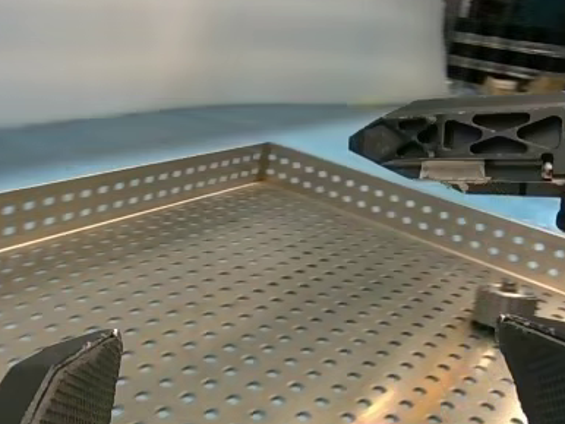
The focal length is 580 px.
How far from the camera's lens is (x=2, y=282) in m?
0.323

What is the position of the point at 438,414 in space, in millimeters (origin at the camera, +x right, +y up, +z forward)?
(76, -99, 273)

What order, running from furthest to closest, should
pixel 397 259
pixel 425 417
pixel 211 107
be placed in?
pixel 211 107
pixel 397 259
pixel 425 417

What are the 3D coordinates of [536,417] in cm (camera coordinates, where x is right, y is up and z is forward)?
(4.1, -3.4, 9.2)

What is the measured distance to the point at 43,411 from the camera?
6.8cm

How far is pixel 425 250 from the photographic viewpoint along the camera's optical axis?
46.1 cm

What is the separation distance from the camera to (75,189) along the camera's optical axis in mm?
395

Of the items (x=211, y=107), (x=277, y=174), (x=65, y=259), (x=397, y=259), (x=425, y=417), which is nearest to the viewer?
(x=425, y=417)

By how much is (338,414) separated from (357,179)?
28.0cm

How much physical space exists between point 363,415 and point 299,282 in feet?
0.416

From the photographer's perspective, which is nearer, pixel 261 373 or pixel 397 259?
pixel 261 373

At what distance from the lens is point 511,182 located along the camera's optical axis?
201mm

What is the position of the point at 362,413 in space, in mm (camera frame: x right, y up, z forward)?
(38, -95, 265)

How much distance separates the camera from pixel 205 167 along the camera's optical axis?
0.500 metres

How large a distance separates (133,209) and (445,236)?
9.87 inches

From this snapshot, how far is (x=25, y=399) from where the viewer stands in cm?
6.9

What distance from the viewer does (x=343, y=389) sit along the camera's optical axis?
28.1 cm

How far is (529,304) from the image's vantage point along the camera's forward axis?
0.349 metres

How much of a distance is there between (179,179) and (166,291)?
15.5 cm

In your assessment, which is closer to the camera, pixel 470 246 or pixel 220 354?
pixel 220 354

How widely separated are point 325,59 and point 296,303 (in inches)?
24.76

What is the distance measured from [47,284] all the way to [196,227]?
0.134 meters
